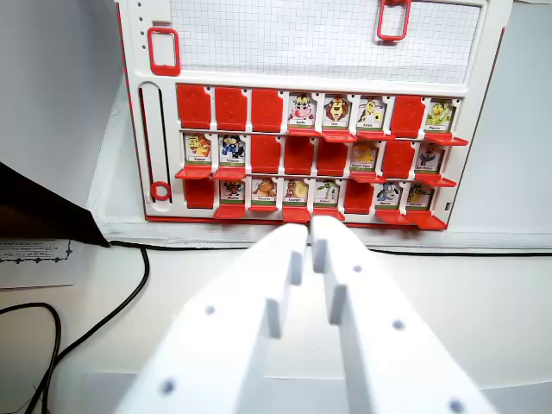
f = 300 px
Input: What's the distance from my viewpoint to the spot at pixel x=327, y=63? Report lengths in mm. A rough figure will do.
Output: 253 millimeters.
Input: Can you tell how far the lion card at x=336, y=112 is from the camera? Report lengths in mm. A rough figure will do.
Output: 273 millimeters.
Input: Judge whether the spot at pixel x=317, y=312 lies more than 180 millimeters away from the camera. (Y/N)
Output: Y.
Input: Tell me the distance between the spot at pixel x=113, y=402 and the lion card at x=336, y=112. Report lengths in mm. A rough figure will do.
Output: 317 millimeters.
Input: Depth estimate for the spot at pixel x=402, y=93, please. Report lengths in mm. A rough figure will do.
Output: 261 millimeters.
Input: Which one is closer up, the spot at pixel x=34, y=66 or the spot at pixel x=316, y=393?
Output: The spot at pixel x=34, y=66.
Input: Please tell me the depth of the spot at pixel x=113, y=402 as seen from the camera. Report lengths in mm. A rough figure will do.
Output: 251 millimeters.
